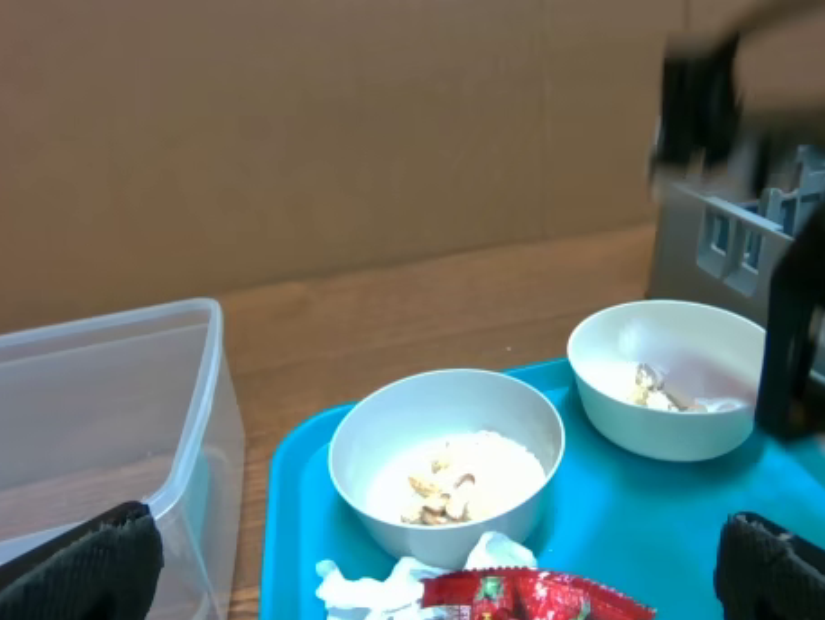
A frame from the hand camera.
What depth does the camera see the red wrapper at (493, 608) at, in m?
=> 0.19m.
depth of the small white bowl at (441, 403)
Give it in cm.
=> 36cm.
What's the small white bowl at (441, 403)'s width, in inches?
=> 5in.
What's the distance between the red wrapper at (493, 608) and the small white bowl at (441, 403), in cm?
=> 17cm.
